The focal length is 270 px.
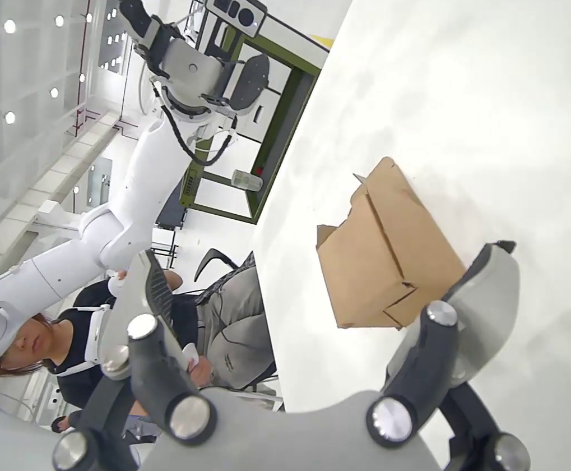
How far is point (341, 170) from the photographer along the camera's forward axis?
40.2cm

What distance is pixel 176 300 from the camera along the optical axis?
0.988 meters

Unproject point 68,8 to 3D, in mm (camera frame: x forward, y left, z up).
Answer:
(4675, 4057, 4230)

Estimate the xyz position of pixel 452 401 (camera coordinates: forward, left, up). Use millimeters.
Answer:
(75, -50, -50)

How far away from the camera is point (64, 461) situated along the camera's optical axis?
0.192ft

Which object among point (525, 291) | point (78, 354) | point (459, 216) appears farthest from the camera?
point (78, 354)

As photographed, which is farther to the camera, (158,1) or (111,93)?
(111,93)

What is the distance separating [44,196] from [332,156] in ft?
20.614

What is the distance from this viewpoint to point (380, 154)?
12.92 inches

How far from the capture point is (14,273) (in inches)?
18.35

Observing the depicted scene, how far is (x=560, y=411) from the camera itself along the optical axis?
0.442 feet

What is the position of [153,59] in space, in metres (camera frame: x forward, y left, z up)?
(0.271, 0.137, 0.180)

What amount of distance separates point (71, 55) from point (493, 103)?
24.753 feet

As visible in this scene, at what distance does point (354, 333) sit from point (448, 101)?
0.273 metres

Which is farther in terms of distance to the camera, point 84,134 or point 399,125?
point 84,134

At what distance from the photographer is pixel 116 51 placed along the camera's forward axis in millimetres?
5285

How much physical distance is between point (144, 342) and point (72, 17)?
7.537 meters

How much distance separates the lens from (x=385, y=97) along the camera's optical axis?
33.6 centimetres

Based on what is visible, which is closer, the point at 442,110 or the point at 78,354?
the point at 442,110

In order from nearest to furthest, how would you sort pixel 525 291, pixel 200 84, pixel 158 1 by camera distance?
pixel 525 291
pixel 200 84
pixel 158 1

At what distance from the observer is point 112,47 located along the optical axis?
5.243m

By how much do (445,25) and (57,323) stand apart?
3.695 ft

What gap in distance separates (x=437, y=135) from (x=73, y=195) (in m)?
6.648
